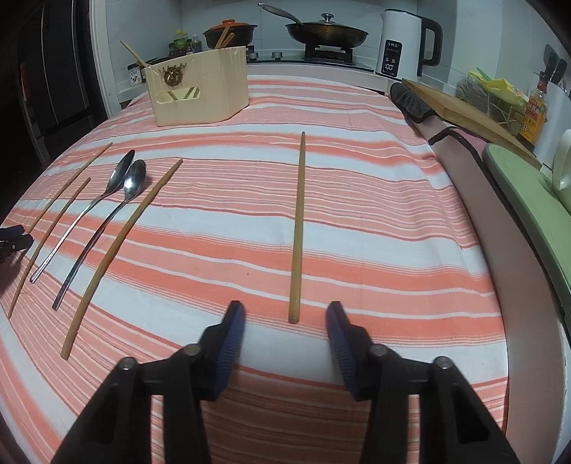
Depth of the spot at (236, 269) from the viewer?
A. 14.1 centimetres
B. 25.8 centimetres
A
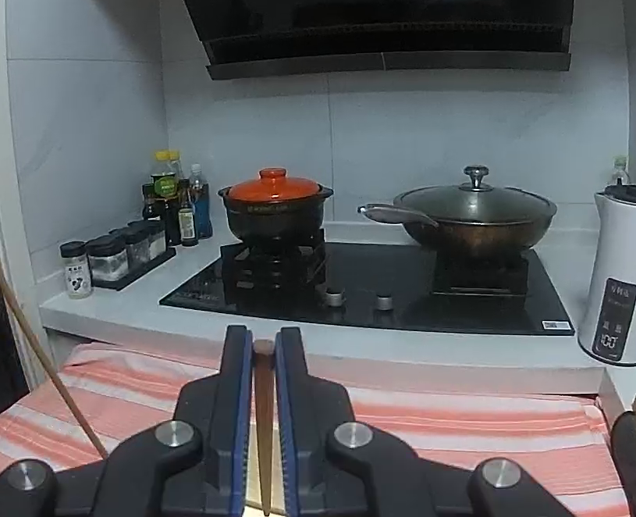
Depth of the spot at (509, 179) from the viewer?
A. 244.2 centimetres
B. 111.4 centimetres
B
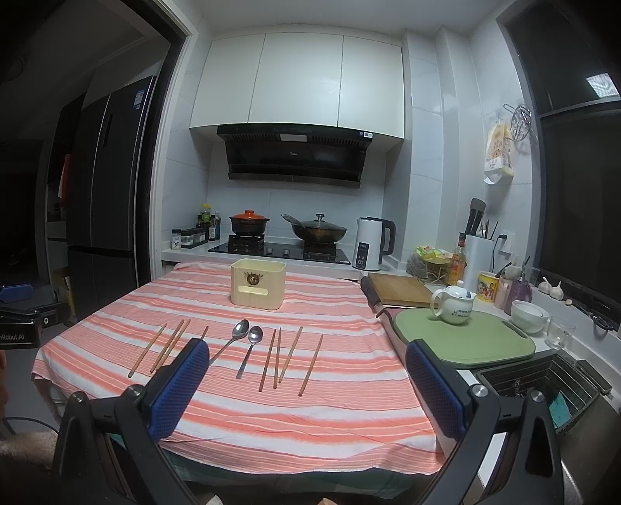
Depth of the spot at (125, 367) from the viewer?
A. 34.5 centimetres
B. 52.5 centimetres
A
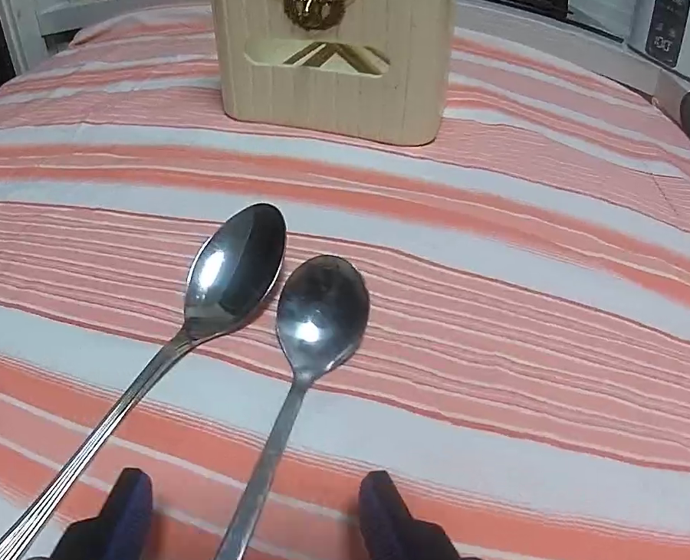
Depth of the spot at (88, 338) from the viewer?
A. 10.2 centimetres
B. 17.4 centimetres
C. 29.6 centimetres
B
